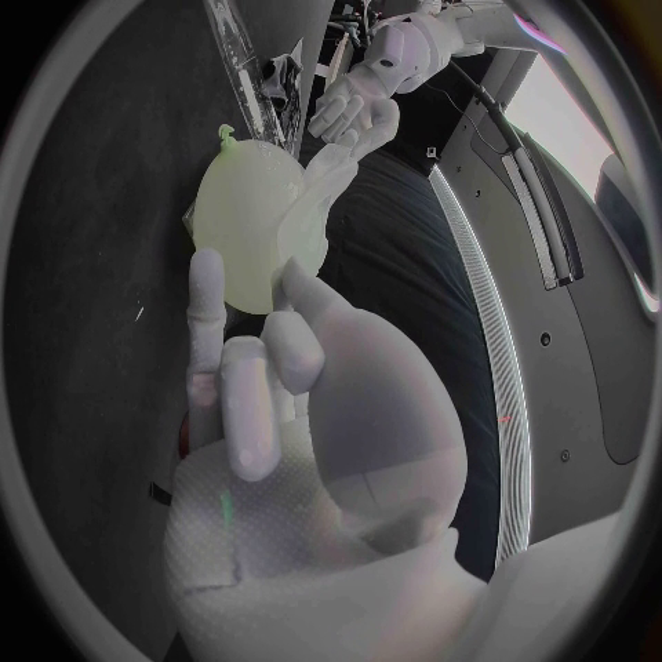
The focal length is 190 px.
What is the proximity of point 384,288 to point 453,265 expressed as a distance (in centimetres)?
91.3

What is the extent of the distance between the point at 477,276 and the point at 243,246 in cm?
188.2

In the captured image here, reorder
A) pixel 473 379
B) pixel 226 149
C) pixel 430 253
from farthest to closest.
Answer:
pixel 430 253 > pixel 473 379 > pixel 226 149

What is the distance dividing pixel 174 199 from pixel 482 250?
2.024 m

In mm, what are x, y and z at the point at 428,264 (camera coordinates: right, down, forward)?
(761, -398, 1228)

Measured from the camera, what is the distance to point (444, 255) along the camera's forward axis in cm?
136.9

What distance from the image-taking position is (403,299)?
1.016 meters

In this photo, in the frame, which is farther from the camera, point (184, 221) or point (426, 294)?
point (426, 294)

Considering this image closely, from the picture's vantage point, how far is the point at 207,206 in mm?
138

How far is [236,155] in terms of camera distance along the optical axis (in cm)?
12.8

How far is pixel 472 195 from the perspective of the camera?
139.3 cm

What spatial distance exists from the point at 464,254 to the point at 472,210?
1.363ft

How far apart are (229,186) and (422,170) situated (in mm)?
2960

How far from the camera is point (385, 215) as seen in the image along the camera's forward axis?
4.130ft

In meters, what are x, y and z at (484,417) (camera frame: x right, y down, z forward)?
(1.080, 0.470, 0.940)

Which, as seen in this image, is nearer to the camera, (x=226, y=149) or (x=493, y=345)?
(x=226, y=149)

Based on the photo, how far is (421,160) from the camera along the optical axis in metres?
1.978

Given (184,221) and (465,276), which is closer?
(184,221)

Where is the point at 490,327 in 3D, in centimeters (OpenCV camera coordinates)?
(132.2, -2.2, 115.2)

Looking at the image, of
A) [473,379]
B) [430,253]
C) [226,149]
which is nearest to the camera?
[226,149]

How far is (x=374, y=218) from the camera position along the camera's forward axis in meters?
1.197

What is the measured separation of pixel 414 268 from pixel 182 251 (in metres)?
1.269

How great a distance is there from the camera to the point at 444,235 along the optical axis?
152.1 cm
